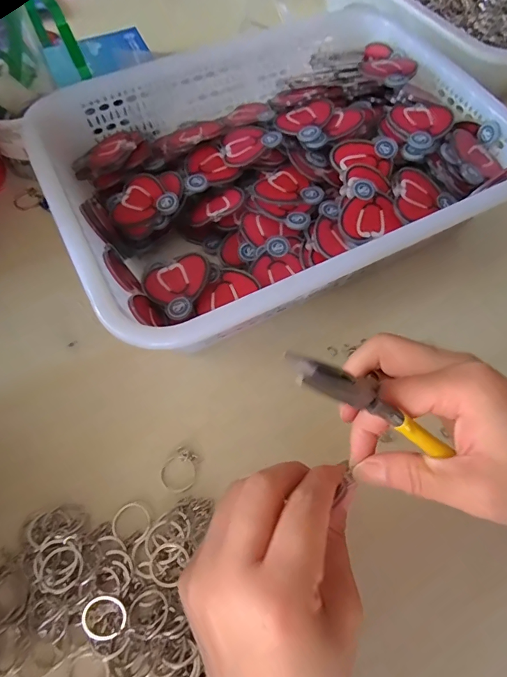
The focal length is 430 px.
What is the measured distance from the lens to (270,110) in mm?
398

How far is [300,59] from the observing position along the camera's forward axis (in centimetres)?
43.3

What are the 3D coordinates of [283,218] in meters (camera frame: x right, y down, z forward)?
(0.024, -0.095, 0.341)

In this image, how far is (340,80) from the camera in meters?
0.40

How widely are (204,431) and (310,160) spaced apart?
0.775 feet

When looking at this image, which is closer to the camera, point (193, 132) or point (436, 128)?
point (436, 128)

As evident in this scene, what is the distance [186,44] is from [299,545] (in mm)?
748

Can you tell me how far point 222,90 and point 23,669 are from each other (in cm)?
46.9

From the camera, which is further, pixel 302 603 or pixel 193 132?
pixel 193 132

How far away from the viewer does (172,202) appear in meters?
0.36

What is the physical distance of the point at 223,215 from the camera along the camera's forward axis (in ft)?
1.18

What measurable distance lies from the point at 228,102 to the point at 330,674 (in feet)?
1.47

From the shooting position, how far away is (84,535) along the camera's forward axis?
27.1cm

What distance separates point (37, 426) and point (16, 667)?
14.0 centimetres

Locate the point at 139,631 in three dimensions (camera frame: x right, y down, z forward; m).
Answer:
(-0.065, 0.167, 0.243)

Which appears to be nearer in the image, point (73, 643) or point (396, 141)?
point (73, 643)

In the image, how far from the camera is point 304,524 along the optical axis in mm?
165

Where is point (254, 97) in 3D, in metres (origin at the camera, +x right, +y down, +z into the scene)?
(0.001, -0.239, 0.428)

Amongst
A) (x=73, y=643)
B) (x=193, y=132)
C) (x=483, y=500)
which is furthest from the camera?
(x=193, y=132)

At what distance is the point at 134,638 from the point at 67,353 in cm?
20.1

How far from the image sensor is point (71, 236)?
0.29 metres

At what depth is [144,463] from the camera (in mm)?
302

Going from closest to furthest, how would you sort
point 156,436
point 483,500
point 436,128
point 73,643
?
point 483,500, point 73,643, point 156,436, point 436,128
